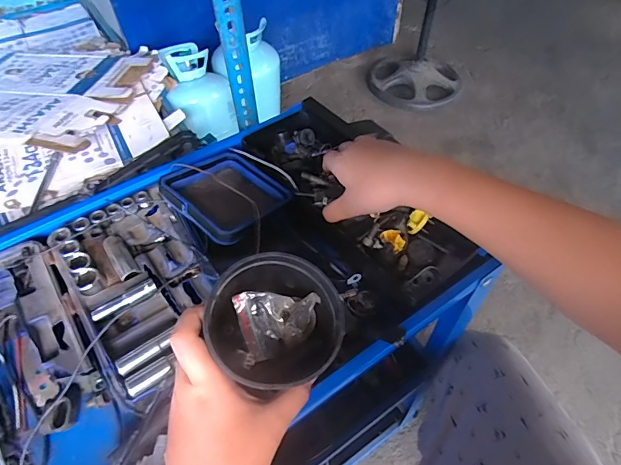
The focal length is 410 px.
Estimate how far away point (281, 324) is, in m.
0.340
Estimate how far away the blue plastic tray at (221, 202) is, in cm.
47.4
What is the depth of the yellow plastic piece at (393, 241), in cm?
44.5
